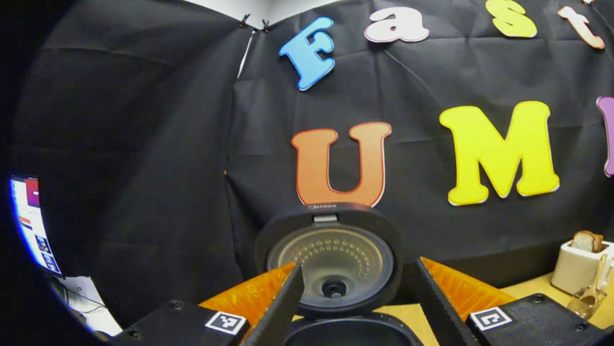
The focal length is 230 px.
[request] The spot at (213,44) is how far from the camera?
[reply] around 73 cm
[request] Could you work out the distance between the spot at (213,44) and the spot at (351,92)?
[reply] around 63 cm
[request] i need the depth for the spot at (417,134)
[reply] around 50 cm
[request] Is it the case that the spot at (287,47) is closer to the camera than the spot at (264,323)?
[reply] no
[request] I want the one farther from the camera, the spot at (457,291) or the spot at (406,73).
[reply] the spot at (406,73)
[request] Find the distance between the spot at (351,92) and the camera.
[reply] around 61 cm
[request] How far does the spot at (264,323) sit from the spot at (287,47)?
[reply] around 91 cm
